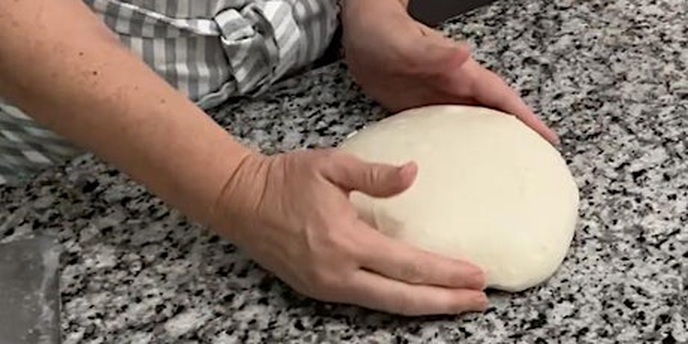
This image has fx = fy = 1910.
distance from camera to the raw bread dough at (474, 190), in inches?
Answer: Roughly 48.3in from the viewpoint.
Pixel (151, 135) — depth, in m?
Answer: Maybe 1.230m.
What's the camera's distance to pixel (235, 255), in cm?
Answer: Roughly 127.4cm from the viewpoint.
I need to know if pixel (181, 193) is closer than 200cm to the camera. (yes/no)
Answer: yes
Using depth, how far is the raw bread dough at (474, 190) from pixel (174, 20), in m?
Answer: My estimate is 0.283m.
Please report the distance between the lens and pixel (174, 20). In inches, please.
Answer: 54.2in.
